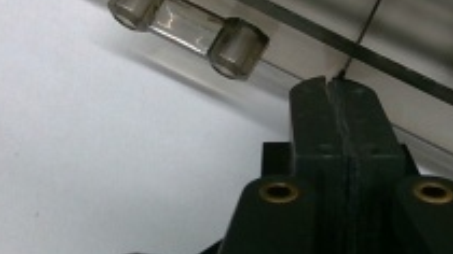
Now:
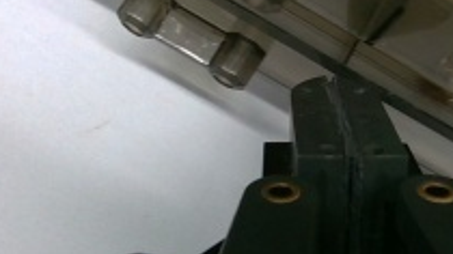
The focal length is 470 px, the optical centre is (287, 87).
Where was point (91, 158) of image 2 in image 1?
[150, 79]
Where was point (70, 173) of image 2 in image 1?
[130, 94]
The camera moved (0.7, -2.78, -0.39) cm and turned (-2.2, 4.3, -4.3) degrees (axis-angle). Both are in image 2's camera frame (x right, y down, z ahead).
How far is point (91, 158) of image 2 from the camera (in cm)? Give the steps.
In image 1: (150, 79)
Lens distortion: small
With the camera's turn undone = (150, 79) rotated by (2.2, -4.3, 4.3) degrees = (112, 49)
Disparity in y = 49 − 158 = -109 px
Pixels from centre = 49 − 87 = -38 px
Depth = (focal length × move down − pixels from centre × move ahead) / disparity = (470 × (-2.78) − (-38) × (-0.39)) / (-109) = (-1306.6 − 14.82) / (-109) = -1321.42 / (-109) = 12.1 cm
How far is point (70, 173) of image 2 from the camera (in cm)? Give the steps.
In image 1: (130, 94)
Lens distortion: small
With the camera's turn undone = (130, 94) rotated by (2.2, -4.3, 4.3) degrees = (90, 62)
Disparity in y = 62 − 173 = -111 px
Pixels from centre = 62 − 87 = -25 px
Depth = (focal length × move down − pixels from centre × move ahead) / disparity = (470 × (-2.78) − (-25) × (-0.39)) / (-111) = (-1306.6 − 9.75) / (-111) = -1316.35 / (-111) = 11.9 cm
